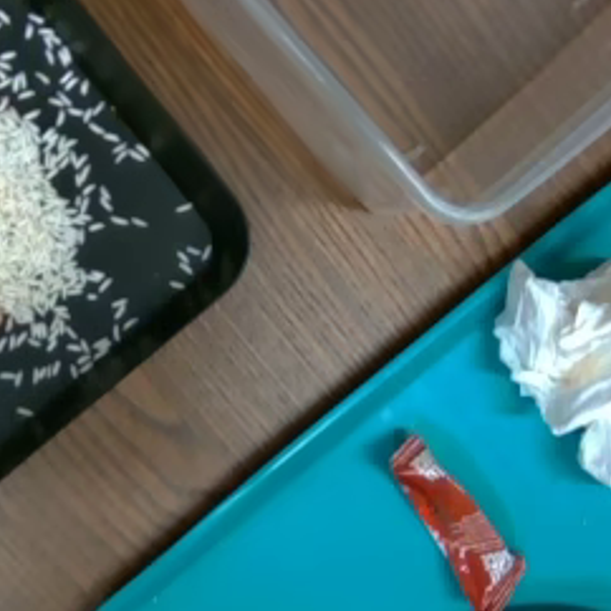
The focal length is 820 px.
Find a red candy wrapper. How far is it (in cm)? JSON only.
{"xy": [488, 566], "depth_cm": 34.8}
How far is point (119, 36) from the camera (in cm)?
32.7
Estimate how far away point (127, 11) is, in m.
0.33
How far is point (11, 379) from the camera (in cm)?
33.5
